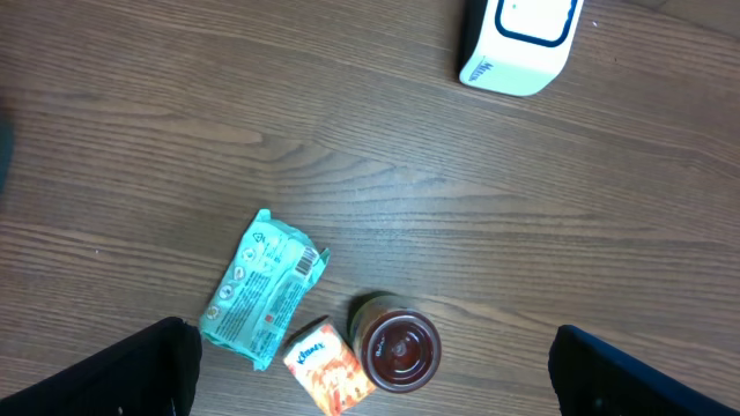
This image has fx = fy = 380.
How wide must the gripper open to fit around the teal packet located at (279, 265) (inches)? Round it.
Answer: roughly 3 inches
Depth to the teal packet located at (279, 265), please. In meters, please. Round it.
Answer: roughly 0.34 meters
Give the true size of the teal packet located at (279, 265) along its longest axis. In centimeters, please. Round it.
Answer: roughly 11 centimeters
